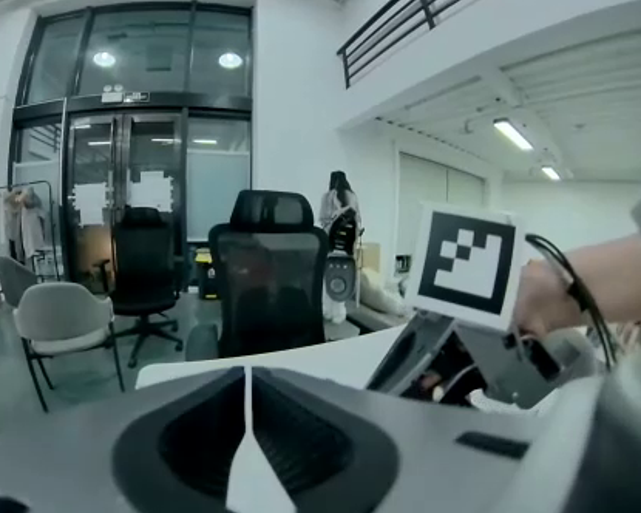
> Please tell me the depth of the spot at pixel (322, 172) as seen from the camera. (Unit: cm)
310.0 centimetres
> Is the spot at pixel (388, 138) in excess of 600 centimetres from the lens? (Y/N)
N
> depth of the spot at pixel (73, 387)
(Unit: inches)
30.0 inches
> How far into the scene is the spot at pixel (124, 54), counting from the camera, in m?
1.756 metres
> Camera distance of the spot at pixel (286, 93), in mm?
2692 millimetres
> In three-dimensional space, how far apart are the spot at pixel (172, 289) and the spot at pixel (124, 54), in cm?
331.4 centimetres
